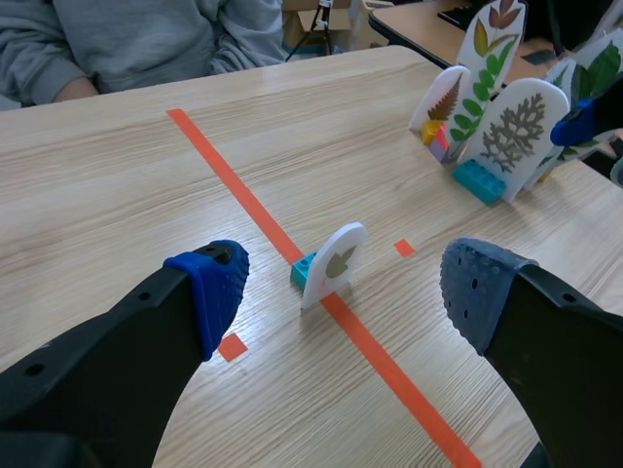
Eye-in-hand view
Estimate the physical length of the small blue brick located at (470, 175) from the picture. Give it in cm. It comes to about 6.6 centimetres.
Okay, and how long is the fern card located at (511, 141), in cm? That's around 12.8 centimetres.
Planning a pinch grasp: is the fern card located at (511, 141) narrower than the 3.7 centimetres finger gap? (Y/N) N
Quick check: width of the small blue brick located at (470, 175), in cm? Best guess: 3.5 centimetres.
